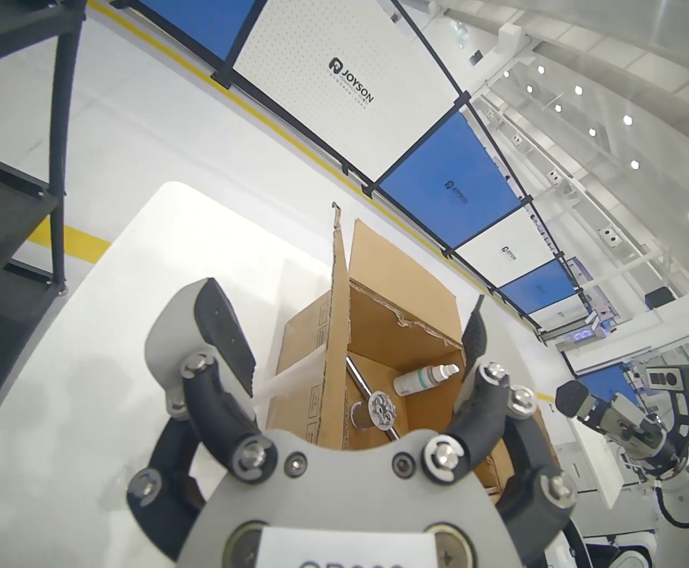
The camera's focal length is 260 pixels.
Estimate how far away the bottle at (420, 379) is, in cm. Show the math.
Actual size ≈ 13.7 cm
Opposite edges: (395, 388), (458, 367)
Size in pixels = √((458 − 395)² + (388 − 367)²) = 66 px
Depth = focal length × actual size ÷ size in pixels = 260 × 13.7 ÷ 66 = 54.0 cm
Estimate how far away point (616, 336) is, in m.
4.312
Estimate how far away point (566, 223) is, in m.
5.284
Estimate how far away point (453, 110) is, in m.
2.046
